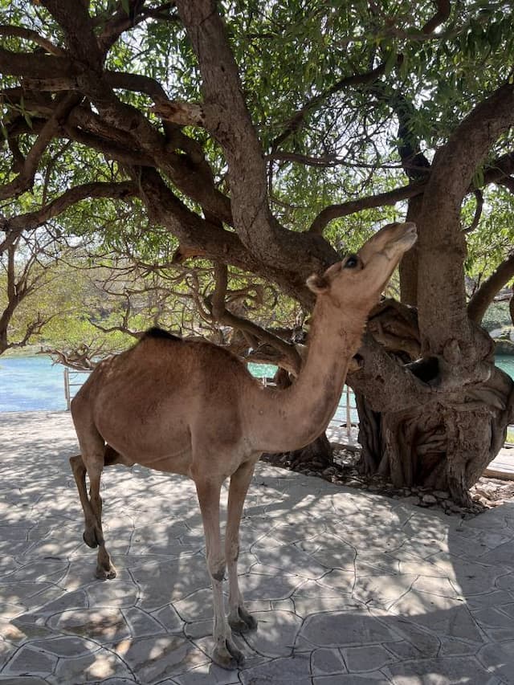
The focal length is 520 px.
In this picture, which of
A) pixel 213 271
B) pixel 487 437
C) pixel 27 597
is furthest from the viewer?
pixel 213 271

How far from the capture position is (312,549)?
4508 millimetres

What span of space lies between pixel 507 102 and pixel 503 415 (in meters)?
3.14

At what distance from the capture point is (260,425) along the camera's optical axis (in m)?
2.79

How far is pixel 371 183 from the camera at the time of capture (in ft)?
22.4

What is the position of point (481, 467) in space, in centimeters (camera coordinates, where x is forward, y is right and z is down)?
(598, 258, 144)

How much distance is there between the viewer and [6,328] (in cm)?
675

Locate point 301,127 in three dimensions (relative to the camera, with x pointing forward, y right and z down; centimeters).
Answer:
(487, 42, -202)

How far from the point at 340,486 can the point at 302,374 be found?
4240 mm

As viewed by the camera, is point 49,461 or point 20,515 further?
point 49,461

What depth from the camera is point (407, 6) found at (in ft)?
12.0

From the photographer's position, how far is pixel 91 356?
11.5m

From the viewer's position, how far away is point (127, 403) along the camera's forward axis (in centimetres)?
328

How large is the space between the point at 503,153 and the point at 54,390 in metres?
33.5

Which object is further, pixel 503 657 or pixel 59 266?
pixel 59 266

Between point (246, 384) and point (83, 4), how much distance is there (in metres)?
2.94

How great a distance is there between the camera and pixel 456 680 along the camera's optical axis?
2.75 meters

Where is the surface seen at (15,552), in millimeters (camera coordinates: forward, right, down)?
(4441, -2063, 1792)

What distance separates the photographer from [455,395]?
4.83 meters

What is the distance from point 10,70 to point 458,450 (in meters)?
5.56

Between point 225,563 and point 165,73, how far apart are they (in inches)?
182

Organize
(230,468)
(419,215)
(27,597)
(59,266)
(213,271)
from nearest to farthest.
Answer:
(230,468)
(27,597)
(419,215)
(213,271)
(59,266)
